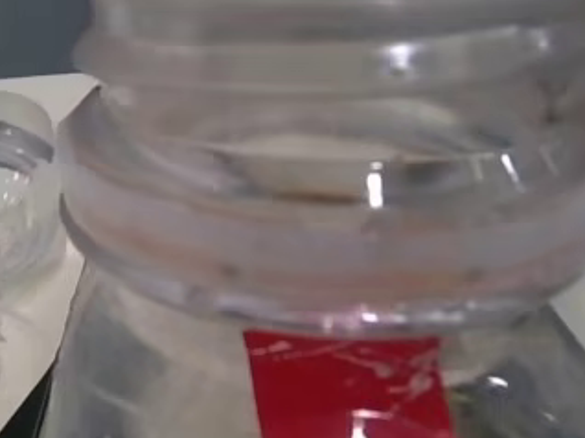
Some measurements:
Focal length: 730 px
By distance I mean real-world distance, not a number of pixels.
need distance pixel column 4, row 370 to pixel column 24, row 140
roughly 8.8 cm
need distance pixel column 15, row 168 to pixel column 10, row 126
roughly 1.7 cm
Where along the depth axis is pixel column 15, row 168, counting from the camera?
roughly 27.2 cm
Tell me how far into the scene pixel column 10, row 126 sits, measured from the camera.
roughly 27.5 cm
